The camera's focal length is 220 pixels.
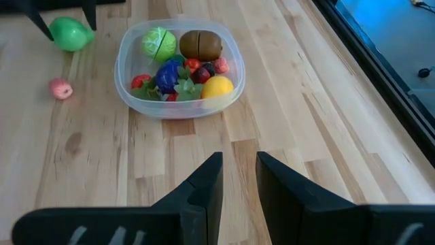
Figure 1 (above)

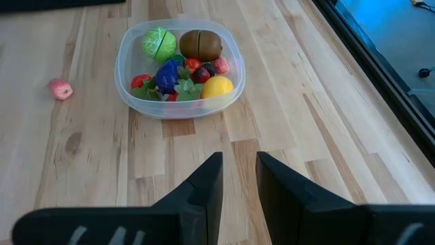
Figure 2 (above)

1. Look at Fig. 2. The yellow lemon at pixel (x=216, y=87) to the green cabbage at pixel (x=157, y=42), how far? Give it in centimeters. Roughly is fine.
approx 12 centimeters
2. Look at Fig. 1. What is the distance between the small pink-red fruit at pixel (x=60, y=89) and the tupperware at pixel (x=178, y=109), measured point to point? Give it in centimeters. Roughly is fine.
The distance is about 17 centimeters.
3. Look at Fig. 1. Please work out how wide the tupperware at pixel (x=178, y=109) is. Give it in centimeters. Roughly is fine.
I'd put it at 17 centimeters.
